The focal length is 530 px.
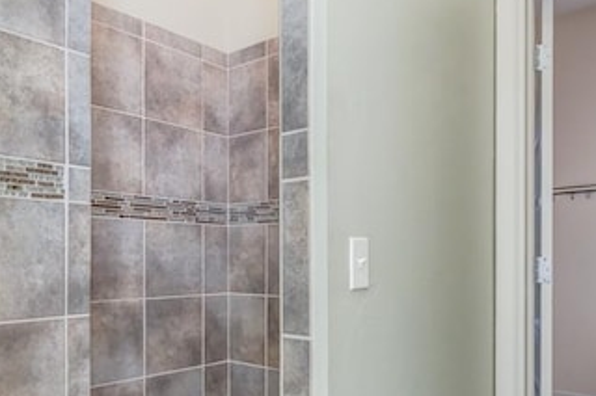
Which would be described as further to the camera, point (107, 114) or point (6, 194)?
point (107, 114)

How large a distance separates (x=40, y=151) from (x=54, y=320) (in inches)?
20.1

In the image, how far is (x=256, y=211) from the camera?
260cm

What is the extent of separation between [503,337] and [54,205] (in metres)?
1.57

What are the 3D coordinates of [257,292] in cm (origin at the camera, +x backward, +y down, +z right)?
(-253, 47, -20)

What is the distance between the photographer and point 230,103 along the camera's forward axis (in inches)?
110

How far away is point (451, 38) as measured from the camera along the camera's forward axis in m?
1.76

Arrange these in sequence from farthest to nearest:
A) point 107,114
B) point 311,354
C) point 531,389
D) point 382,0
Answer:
point 107,114 → point 531,389 → point 382,0 → point 311,354

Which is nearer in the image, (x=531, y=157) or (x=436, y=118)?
(x=436, y=118)

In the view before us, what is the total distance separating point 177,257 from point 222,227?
1.03 feet

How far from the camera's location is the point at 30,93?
158 centimetres

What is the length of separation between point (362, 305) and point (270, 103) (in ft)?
5.12

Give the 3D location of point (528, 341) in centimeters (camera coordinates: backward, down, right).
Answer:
(-189, 52, 82)

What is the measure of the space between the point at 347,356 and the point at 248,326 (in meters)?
1.44

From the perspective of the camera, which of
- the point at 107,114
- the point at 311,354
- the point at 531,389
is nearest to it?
the point at 311,354

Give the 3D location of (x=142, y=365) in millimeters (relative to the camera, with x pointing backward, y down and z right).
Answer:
(-2249, 743, -689)

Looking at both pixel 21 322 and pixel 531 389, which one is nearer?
pixel 21 322

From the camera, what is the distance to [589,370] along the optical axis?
4.27 m

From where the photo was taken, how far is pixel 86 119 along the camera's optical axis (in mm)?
1712

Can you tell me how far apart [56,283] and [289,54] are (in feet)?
3.22

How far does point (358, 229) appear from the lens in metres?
1.25

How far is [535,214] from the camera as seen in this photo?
6.54ft

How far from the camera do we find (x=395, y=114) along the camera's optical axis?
56.9 inches
